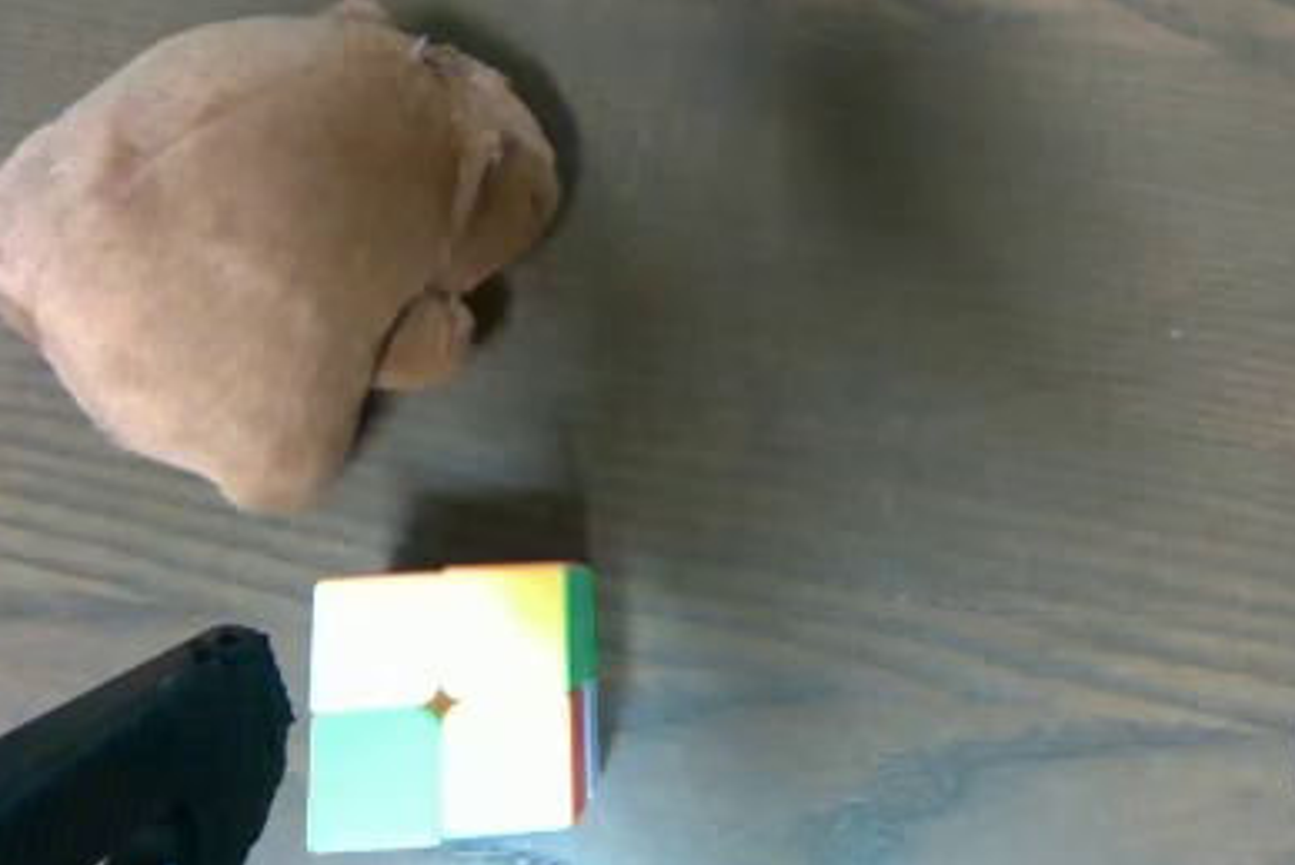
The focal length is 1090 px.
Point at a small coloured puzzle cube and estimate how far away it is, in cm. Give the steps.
Pixel: (455, 723)
Endpoints: (452, 569), (452, 836)
Span in pixels = 836 - 569 = 267 px
True span ~ 4.8 cm
Depth = focal length * true span / span in pixels = 1090 * 4.8 / 267 = 19.6 cm
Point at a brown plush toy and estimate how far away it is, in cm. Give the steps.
Pixel: (241, 225)
Endpoints: (82, 404), (452, 52)
Span in pixels = sqrt((452 - 82)**2 + (404 - 52)**2) = 511 px
True span ~ 9.9 cm
Depth = focal length * true span / span in pixels = 1090 * 9.9 / 511 = 21.1 cm
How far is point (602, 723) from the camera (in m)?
0.254
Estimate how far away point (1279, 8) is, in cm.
31.4
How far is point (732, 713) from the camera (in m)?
0.256
